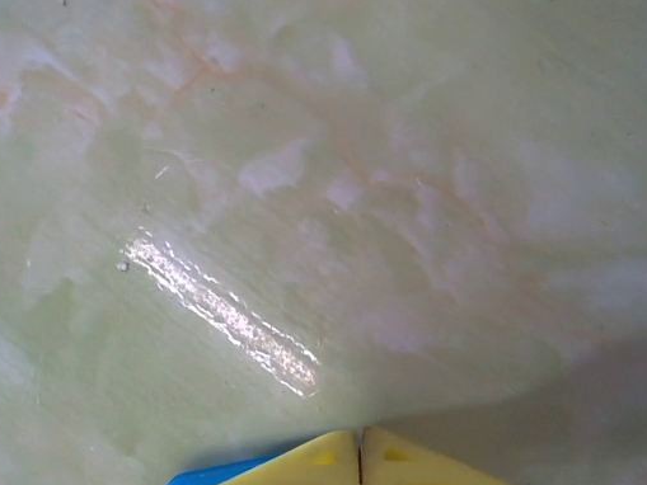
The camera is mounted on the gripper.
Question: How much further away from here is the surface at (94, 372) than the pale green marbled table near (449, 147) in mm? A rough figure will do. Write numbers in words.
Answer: Twenty-four millimetres

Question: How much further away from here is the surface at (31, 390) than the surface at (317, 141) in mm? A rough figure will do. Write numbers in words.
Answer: Twenty-three millimetres

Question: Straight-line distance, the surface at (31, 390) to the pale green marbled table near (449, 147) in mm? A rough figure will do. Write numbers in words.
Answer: One hundred nine millimetres

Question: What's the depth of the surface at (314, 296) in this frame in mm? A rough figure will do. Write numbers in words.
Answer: Ninety-nine millimetres

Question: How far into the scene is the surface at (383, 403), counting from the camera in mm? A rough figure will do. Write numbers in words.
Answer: Ninety-eight millimetres

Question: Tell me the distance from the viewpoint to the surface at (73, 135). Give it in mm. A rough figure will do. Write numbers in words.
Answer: One hundred seven millimetres

